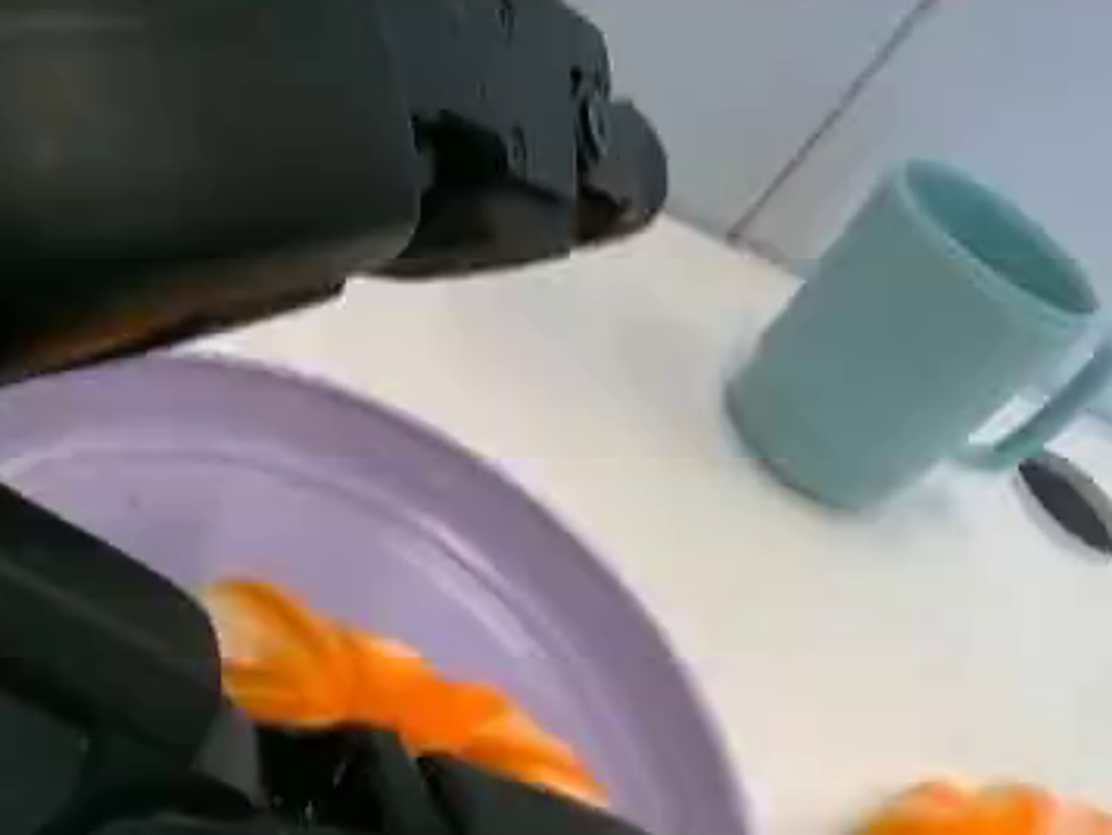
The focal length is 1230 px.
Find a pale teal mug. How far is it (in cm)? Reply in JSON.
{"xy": [942, 306], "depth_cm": 35.0}
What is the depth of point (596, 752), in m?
0.284
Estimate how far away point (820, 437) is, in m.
0.395
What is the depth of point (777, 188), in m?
0.490
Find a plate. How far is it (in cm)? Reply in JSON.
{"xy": [210, 465], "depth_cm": 28.8}
